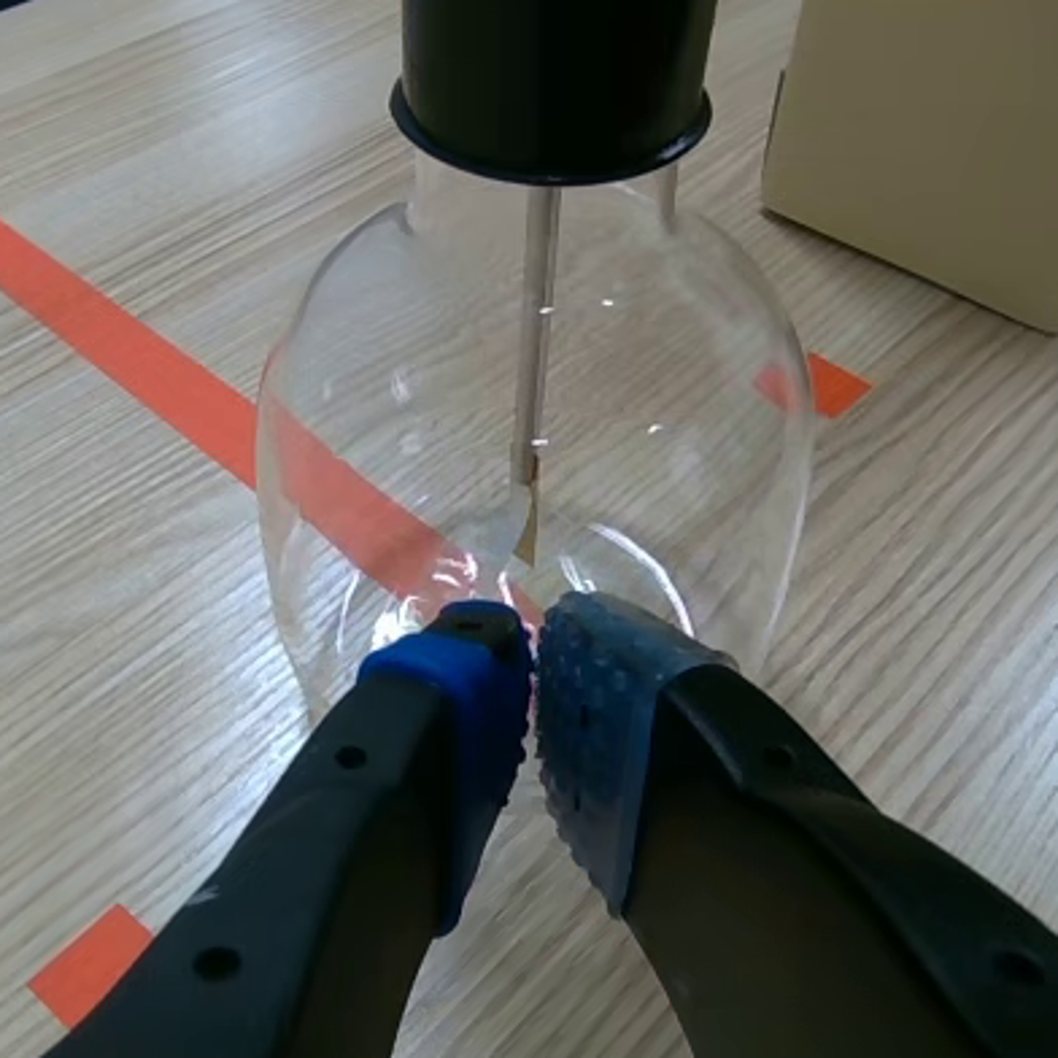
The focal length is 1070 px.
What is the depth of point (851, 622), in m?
0.22
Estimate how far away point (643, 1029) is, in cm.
17.2
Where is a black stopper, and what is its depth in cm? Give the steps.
Location: (549, 39)
Edge pixels: (403, 59), (705, 59)
Span in the image = 705 - 403 = 302 px
Actual span ≈ 3.5 cm
Depth = focal length * actual span / span in the image = 1070 * 3.5 / 302 = 12.4 cm
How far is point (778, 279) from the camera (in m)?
0.30
